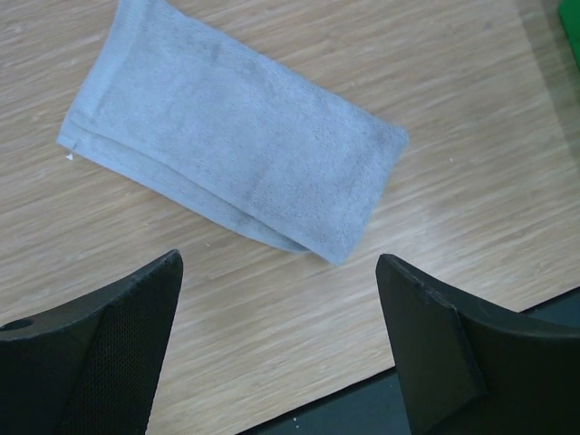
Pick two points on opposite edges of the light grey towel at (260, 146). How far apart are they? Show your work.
Physical span ≈ 24.4 cm
Opposite edges: (95, 64), (374, 204)
Span in the image = sqrt((374 - 95)^2 + (204 - 64)^2) = 312 px
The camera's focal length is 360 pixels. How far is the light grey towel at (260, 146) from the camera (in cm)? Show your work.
Distance from the camera = focal length * physical span / span in the image = 360 * 24.4 / 312 = 28.2 cm
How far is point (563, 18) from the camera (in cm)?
30.8
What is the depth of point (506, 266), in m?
0.31
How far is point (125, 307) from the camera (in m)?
0.10
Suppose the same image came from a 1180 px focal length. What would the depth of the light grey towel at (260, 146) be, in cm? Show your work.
Distance from the camera = focal length * physical span / span in the image = 1180 * 24.4 / 312 = 92.3 cm
